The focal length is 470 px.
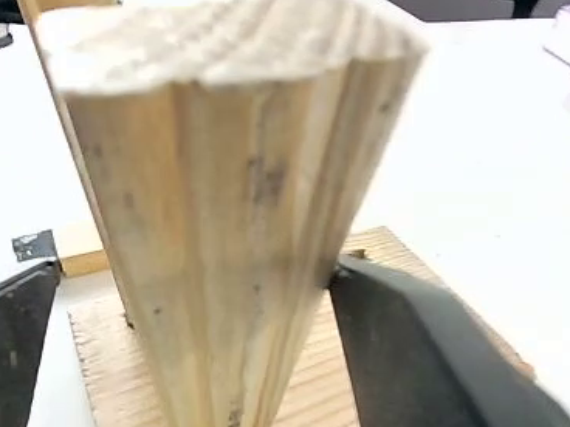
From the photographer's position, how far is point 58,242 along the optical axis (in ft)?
0.990

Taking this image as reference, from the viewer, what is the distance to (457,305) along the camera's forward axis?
0.075 meters

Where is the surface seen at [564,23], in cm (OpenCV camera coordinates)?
(37.7, -25.9, 74.4)

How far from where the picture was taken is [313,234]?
82 mm

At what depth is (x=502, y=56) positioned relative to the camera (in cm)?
73.6

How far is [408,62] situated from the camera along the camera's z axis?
0.066 m

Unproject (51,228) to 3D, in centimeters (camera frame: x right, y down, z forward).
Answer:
(-17.8, 1.1, 33.7)

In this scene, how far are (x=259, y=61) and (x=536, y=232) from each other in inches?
16.45

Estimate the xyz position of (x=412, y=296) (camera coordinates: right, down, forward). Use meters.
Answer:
(0.019, 0.013, 0.075)

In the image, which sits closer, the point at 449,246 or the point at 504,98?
the point at 449,246

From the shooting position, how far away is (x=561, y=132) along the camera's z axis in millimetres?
573

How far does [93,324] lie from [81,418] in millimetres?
51

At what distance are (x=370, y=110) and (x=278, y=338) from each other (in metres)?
0.056

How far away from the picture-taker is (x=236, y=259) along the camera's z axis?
7.7 centimetres

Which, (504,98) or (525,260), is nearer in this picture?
(525,260)

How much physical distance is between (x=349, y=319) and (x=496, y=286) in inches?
11.99

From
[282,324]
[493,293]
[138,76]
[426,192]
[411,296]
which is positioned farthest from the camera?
[426,192]

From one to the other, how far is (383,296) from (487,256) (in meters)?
0.338

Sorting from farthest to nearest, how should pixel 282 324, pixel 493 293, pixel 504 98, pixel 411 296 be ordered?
pixel 504 98 > pixel 493 293 > pixel 282 324 > pixel 411 296

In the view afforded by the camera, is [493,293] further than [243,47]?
Yes

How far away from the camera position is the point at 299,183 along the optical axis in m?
0.070

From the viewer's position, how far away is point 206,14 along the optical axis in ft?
0.229

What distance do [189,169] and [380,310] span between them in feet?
0.134
